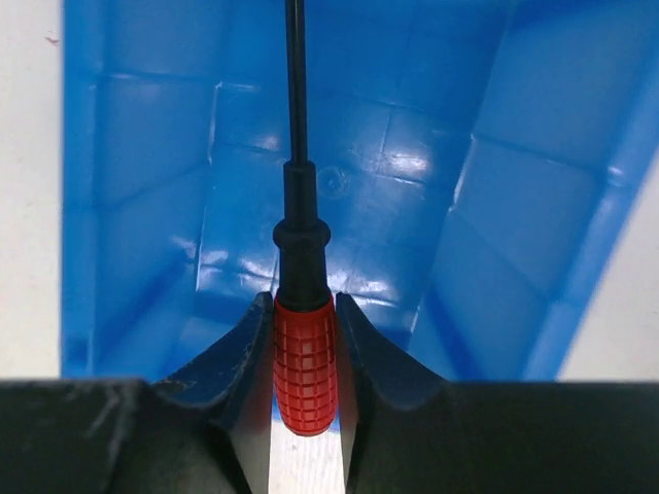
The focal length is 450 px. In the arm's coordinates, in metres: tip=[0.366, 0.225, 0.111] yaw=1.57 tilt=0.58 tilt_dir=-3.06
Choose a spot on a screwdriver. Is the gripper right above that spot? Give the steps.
Screwdriver: at (305, 360)
Spot straight below the gripper: (307, 304)
Gap right in the image ≈ 0.000 m
Gap up in the image ≈ -0.011 m
Image right, in the arm's axes = (cos(yaw), sin(yaw)) = (cos(1.57), sin(1.57)) = (0.001, 1.000)
Image up, in the arm's axes = (-sin(yaw), cos(yaw)) = (-1.000, 0.001)
Move = gap right × image right + gap up × image up = 0.000 × (0.001, 1.000) + (-0.011) × (-1.000, 0.001) = (0.011, 0.000) m
Target = tip + move = (0.366, 0.225) + (0.011, 0.000) = (0.377, 0.225) m
Length of the move = √(0.011² + 0.000²) = 0.011 m
Lined up (within 0.02 m)? 0.011 < 0.02, so yes
